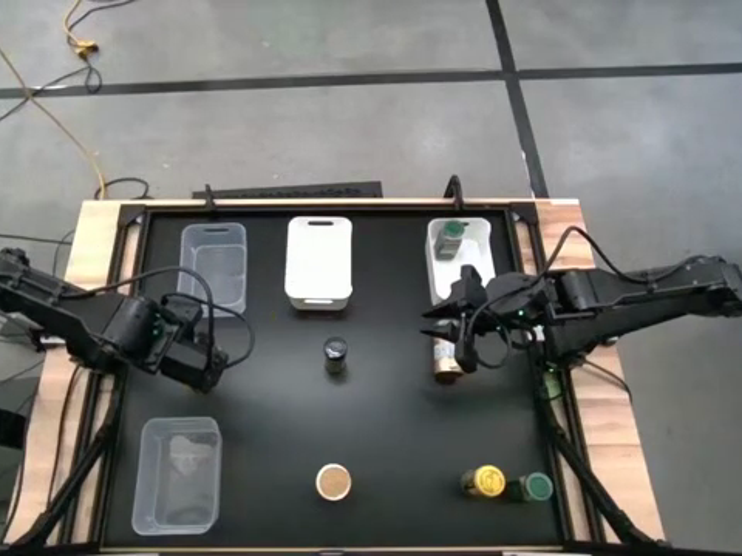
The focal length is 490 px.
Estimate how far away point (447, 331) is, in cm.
79.4
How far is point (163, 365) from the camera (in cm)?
64.6
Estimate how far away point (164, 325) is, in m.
0.645
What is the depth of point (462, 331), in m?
0.794
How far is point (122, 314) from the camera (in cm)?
59.3
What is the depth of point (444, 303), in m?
0.840
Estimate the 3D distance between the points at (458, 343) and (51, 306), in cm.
57.0
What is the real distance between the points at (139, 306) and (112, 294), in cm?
4.2
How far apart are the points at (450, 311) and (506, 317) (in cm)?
11.7
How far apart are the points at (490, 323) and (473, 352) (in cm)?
5.3
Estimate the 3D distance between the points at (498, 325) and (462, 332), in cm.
5.7
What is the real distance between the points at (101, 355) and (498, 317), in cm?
69.9
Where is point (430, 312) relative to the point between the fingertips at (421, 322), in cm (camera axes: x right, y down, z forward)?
1.6, -1.6, 0.0
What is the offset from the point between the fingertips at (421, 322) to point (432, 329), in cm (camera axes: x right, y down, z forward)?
1.2, 1.0, -3.3
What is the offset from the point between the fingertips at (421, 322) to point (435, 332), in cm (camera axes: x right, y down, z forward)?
1.5, 1.4, -4.2
